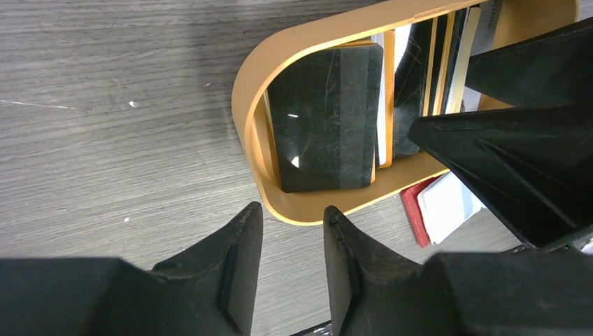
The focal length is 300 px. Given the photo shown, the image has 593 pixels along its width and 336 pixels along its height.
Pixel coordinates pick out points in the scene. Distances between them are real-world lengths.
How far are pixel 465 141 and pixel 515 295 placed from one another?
119 mm

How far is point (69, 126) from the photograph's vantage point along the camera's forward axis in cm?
13.8

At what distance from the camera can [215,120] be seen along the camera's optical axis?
16.3 cm

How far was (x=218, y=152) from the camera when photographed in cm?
17.5

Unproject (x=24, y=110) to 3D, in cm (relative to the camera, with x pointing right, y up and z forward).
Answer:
(-11.7, 2.6, 12.9)

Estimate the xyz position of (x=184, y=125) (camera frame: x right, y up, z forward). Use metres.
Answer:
(-0.058, 0.023, 0.158)

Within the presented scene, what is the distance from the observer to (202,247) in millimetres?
86

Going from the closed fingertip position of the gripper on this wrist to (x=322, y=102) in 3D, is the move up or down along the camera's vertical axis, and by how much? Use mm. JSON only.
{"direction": "up", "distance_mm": 51}

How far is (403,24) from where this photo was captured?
0.402 ft

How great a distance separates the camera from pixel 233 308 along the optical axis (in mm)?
74

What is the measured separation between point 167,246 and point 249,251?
12.7 cm

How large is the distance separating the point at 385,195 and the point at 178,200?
12.5 cm

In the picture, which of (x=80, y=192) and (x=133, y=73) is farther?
(x=80, y=192)

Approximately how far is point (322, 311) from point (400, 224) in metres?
0.134

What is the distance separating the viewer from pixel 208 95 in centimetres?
15.4

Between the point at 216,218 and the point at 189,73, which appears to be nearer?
the point at 189,73

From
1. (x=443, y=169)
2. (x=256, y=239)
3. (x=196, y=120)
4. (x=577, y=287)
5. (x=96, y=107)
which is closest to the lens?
(x=577, y=287)

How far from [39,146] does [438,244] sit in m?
0.362

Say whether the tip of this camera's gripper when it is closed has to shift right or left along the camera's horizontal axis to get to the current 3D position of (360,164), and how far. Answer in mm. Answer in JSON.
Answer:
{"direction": "right", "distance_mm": 39}

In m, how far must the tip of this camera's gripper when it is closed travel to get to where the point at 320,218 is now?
0.032

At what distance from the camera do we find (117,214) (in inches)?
6.82

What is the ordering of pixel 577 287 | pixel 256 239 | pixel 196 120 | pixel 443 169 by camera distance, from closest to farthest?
pixel 577 287
pixel 256 239
pixel 196 120
pixel 443 169

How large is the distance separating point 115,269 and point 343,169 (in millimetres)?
149

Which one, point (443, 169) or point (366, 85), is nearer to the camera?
point (366, 85)

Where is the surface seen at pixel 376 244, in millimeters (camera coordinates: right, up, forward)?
(23, -22, 88)

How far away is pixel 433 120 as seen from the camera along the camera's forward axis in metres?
0.145

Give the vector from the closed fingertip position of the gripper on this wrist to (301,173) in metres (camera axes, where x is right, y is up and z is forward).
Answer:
(0.006, 0.015, 0.027)
